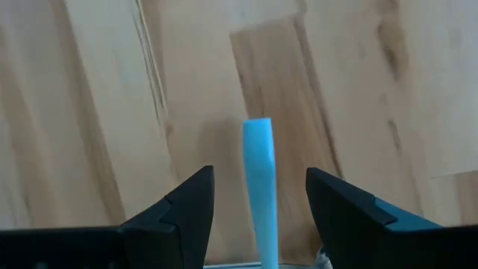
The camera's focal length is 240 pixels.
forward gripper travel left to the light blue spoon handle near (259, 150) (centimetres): 1
